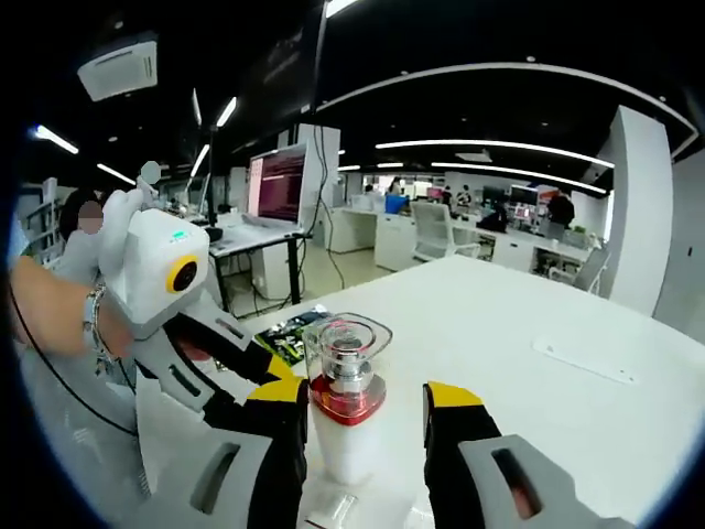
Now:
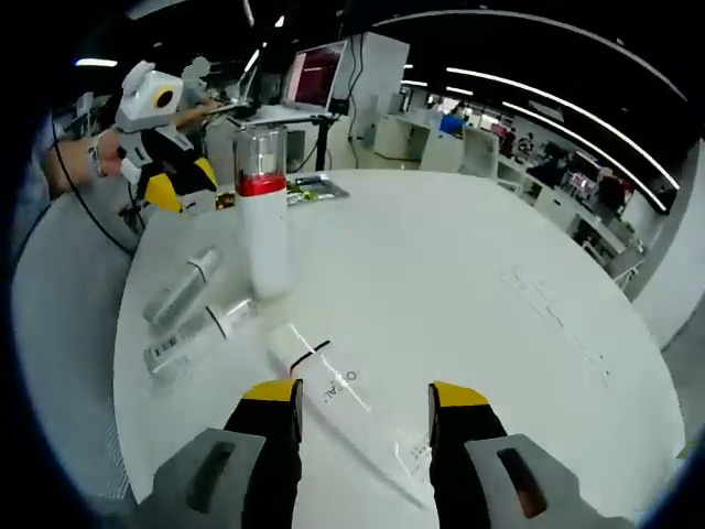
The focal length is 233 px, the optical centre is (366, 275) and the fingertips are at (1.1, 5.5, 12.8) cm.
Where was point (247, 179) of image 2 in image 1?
[351, 413]
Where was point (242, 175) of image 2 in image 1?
[342, 406]
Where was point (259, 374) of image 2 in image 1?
out of view
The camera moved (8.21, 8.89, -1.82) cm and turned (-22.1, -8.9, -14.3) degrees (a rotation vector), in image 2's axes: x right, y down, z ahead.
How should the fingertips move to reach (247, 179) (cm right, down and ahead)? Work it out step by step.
Match in image 1: (351, 413)
Lens distortion: too large to triangulate
Estimated depth ~ 13.9 cm
Right of the camera ~ -8.5 cm
Down from the camera ~ -6.9 cm
Offset = (right, down, depth) - fingertips = (-8.5, -6.9, 13.9) - (1.1, 5.5, 12.8) = (-9.6, -12.4, 1.1) cm
If I closed now, would that point be between the fingertips? no
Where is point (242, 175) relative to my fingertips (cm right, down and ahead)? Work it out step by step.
Match in image 1: (342, 406)
Lens distortion: too large to triangulate
Estimated depth ~ 13.9 cm
Right of the camera ~ -8.9 cm
Down from the camera ~ -7.2 cm
Offset = (right, down, depth) - fingertips = (-8.9, -7.2, 13.9) - (1.1, 5.5, 12.8) = (-10.0, -12.7, 1.1) cm
If I closed now, would that point be between the fingertips? no
